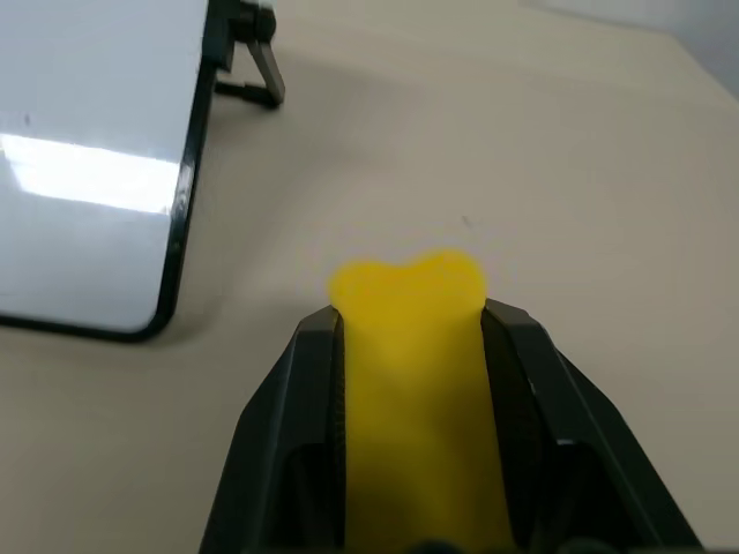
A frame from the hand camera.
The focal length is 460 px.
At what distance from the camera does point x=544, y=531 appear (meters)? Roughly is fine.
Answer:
About 0.06 meters
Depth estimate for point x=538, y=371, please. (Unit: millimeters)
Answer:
About 69 millimeters
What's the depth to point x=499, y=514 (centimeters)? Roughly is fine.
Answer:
About 7 centimeters
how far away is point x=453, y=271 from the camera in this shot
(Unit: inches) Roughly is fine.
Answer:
About 4 inches
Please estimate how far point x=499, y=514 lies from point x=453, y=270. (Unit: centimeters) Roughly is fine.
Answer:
About 5 centimeters
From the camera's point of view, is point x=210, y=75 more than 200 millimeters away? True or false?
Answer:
False
